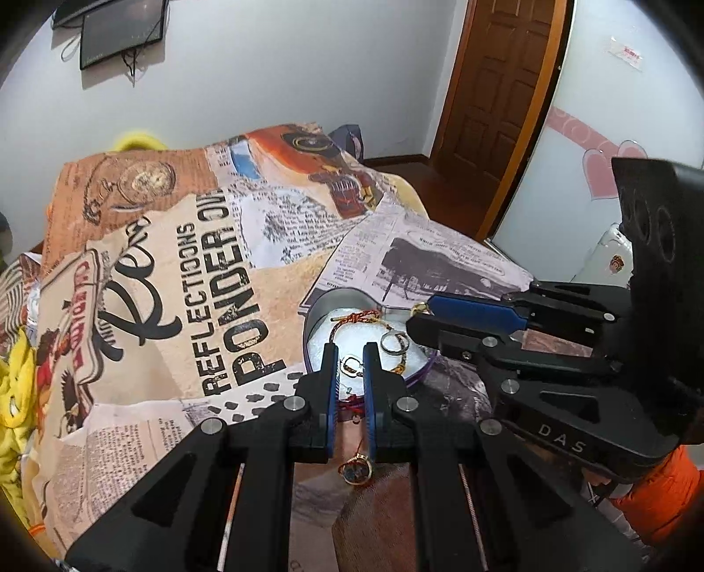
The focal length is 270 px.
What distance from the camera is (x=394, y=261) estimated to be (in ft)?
0.96

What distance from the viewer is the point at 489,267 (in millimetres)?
302

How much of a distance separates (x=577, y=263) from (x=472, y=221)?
2.772 ft

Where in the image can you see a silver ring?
(394,342)

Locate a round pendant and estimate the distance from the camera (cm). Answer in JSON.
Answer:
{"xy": [357, 470], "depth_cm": 14.6}

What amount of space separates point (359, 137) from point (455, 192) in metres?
0.92

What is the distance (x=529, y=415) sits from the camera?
6.8 centimetres

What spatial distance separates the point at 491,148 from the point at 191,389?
200.8 cm

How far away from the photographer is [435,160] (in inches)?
78.82

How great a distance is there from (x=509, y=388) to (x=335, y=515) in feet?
0.42

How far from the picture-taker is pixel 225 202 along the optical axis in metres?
0.32

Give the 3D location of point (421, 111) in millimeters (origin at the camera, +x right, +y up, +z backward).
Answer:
(525, 1328, -1731)

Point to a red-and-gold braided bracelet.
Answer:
(357, 318)

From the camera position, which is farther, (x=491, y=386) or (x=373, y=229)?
(x=373, y=229)

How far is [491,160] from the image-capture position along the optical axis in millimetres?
1562

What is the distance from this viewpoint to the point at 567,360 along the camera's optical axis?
0.08 meters

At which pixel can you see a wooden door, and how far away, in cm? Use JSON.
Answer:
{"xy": [497, 88], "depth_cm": 126.4}

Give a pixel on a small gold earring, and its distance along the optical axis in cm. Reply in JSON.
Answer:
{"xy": [350, 365], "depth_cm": 17.8}

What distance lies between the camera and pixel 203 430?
61 millimetres

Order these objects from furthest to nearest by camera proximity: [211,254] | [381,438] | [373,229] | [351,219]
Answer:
1. [351,219]
2. [373,229]
3. [211,254]
4. [381,438]

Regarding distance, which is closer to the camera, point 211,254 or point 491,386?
point 491,386

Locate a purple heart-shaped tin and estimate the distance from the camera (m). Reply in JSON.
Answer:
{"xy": [317, 307], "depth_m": 0.210}

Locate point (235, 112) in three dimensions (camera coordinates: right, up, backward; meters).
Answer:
(-0.583, 0.852, -1.053)
